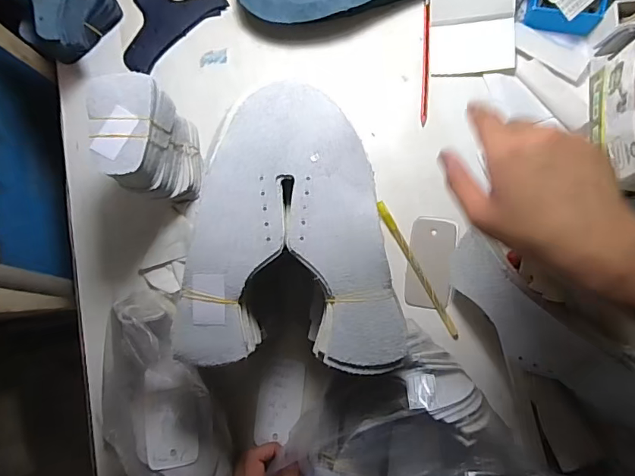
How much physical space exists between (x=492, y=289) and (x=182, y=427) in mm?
362

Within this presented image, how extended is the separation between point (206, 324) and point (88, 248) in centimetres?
27.0

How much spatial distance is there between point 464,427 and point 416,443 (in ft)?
0.293

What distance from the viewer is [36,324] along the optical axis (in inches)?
30.19

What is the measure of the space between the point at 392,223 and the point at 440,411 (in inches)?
8.69

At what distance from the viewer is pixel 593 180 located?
30.1 centimetres

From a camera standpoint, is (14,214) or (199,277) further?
(14,214)

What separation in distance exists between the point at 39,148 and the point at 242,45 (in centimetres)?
41.3

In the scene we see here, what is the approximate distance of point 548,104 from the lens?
0.562 m

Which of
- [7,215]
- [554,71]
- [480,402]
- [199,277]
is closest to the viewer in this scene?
[199,277]

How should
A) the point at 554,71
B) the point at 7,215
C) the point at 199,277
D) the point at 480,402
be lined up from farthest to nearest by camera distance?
the point at 7,215 > the point at 554,71 > the point at 480,402 > the point at 199,277

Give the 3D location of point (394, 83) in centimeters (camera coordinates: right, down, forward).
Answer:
(9.6, -19.5, 58.6)

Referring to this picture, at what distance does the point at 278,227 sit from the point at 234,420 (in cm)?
27.0

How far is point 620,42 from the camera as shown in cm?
44.1

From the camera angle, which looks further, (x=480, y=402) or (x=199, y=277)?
(x=480, y=402)

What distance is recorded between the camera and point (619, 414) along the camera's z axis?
0.435m

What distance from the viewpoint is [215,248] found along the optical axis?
1.344 ft

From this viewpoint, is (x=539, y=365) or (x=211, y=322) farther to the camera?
(x=539, y=365)

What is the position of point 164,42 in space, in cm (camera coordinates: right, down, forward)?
(-20.3, -25.8, 60.3)

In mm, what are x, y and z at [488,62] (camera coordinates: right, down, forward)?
(207, -214, 568)

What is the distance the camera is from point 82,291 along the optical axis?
57.9 centimetres

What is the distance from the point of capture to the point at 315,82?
0.589 metres

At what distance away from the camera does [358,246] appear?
409mm
